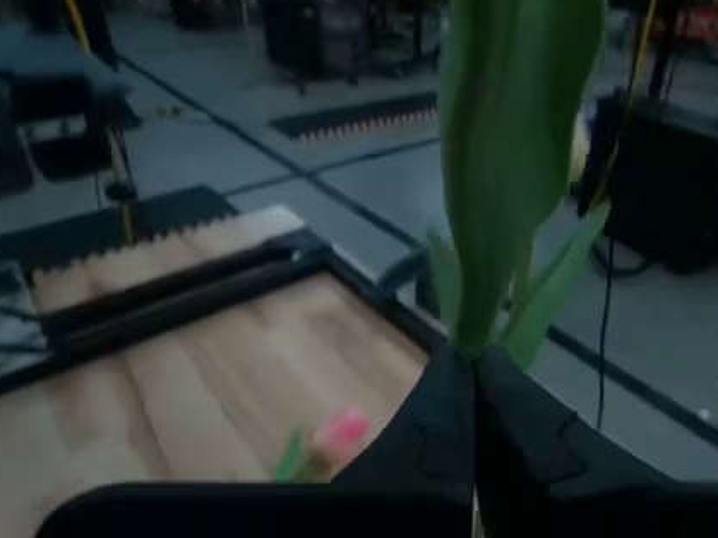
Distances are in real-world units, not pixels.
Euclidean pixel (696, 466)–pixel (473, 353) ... 1.6 metres
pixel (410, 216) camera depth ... 2.5 metres
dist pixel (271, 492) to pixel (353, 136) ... 3.4 metres
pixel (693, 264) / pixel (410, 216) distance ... 1.2 metres
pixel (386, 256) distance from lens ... 2.2 metres
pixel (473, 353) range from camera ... 0.1 metres
